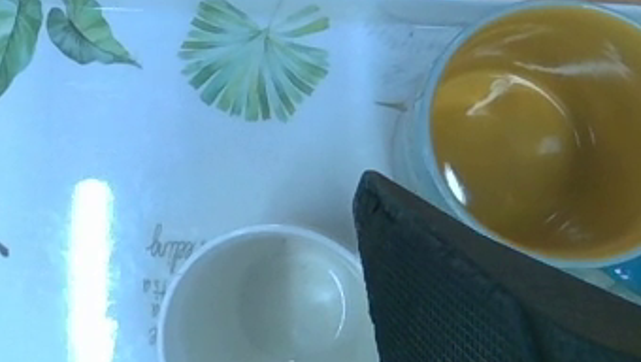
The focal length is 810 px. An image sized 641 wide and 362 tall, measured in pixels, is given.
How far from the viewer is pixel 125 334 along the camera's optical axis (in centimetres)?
38.7

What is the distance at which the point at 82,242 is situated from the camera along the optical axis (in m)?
0.388

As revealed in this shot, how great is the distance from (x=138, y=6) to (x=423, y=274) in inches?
12.12

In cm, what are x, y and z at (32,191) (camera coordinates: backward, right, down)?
(-39.0, -14.3, 0.6)

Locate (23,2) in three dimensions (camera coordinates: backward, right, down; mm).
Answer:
(-393, -152, -91)

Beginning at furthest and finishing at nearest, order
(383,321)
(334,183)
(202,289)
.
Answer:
(334,183) → (202,289) → (383,321)

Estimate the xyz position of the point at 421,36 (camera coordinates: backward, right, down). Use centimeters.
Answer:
(-38.9, 4.5, -6.7)

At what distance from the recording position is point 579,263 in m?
0.270

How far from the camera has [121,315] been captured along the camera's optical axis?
0.387m

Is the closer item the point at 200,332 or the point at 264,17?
the point at 200,332

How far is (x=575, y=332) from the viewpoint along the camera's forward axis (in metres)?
0.083

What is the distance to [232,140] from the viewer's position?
388 mm

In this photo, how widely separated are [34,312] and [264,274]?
15.1cm

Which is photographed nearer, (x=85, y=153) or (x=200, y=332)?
(x=200, y=332)

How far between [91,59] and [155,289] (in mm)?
117

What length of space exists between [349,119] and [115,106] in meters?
0.113

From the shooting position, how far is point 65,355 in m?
0.388

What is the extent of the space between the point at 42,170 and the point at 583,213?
243 millimetres

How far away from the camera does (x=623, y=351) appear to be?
76 mm

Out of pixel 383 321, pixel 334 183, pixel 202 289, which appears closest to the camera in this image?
pixel 383 321

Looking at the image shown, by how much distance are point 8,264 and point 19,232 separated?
17mm

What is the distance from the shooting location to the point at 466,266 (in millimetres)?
103
